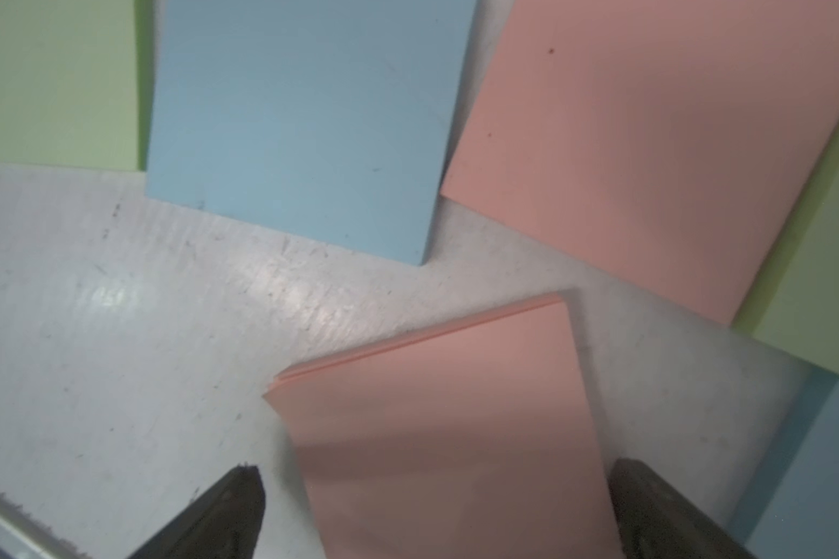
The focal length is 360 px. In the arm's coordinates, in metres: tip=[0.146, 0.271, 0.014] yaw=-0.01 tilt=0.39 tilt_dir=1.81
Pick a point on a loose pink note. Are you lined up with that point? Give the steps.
Loose pink note: pixel (445, 437)
Spot straight below the gripper: (421, 475)
Error right in the image ≈ 0.006 m
Error up in the image ≈ 0.010 m
Image right, in the arm's axes = (cos(yaw), sin(yaw)) = (cos(-0.01), sin(-0.01)) = (1.000, -0.010)
Image up, in the arm's axes = (-sin(yaw), cos(yaw)) = (0.010, 1.000)
Move = error right × image right + error up × image up = 0.006 × (1.000, -0.010) + 0.010 × (0.010, 1.000) = (0.006, 0.010) m
New position = tip + move = (0.146, 0.271) + (0.006, 0.010) = (0.152, 0.281) m
Distance to move = √(0.006² + 0.010²) = 0.012 m
Lined up (within 0.02 m)? 0.012 < 0.02, so yes
